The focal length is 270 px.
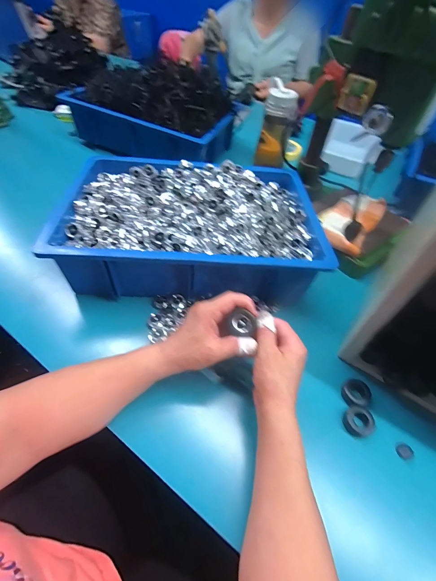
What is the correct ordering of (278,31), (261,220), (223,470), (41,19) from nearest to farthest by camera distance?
(223,470), (261,220), (278,31), (41,19)

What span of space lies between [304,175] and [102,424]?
26.42 inches

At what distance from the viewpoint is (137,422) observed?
35.4 cm

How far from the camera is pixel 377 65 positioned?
47.9 centimetres

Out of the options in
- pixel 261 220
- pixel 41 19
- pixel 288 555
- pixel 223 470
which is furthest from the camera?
pixel 41 19

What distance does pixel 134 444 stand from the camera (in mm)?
341

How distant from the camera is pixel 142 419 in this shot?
1.177 ft

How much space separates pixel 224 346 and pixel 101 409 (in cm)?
16.5

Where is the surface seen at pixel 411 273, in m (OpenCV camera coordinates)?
(0.207, -0.018, 0.295)

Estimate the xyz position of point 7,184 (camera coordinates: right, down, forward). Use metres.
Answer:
(-0.774, -0.391, 1.012)

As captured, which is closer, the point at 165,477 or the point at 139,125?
the point at 165,477

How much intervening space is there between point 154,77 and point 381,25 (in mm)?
568

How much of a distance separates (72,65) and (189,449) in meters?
1.416

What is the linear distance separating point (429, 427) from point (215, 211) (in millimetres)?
468

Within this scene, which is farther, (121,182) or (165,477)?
(121,182)

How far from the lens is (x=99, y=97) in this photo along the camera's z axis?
0.797 metres

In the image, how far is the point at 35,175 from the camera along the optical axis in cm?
104.2

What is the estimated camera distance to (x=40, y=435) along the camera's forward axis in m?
0.300

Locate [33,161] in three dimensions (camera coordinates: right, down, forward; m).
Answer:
(-0.680, -0.475, 1.011)

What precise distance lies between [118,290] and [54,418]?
22.0 cm

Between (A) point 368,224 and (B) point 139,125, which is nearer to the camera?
(A) point 368,224

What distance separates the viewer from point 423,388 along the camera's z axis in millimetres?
407

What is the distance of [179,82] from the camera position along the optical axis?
75.7cm
